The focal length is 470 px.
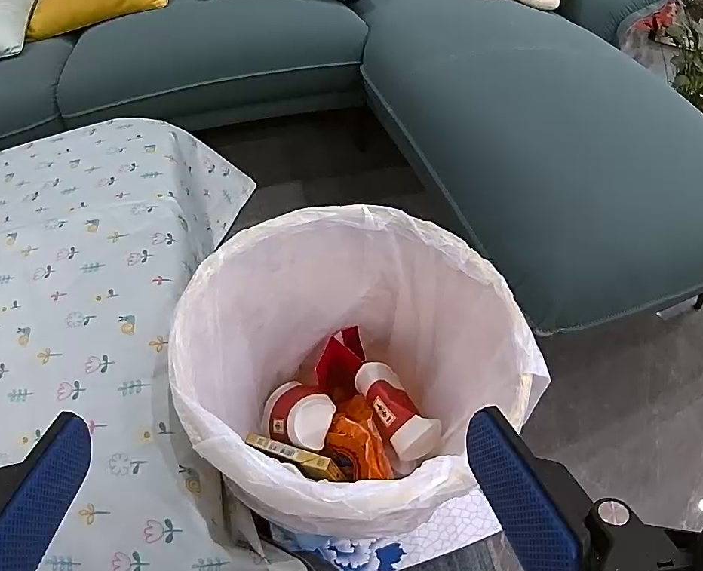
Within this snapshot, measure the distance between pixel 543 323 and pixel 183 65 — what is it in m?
0.814

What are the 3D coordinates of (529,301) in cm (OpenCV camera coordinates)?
(21.3, 1.8, 52.9)

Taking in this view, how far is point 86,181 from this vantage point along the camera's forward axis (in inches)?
17.28

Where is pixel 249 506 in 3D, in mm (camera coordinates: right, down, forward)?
(-62, 143, 273)

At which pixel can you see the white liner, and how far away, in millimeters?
(277, 293), 407 millimeters

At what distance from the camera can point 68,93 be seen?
2.570 feet

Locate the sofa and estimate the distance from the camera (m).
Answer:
(541, 120), 0.637 m

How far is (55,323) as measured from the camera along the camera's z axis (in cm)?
32.0

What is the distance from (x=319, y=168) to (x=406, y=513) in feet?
3.371

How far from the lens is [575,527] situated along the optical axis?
0.074m

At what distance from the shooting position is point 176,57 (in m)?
0.833

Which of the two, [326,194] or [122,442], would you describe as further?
[326,194]

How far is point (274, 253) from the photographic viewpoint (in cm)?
37.4

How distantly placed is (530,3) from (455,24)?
15.89 inches

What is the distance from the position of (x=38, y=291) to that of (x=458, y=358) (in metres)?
0.372

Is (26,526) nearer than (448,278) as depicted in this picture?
Yes

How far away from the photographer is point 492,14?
95.0cm

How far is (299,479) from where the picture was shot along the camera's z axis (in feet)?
0.745

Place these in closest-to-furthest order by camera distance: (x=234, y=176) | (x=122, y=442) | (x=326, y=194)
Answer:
(x=122, y=442)
(x=234, y=176)
(x=326, y=194)
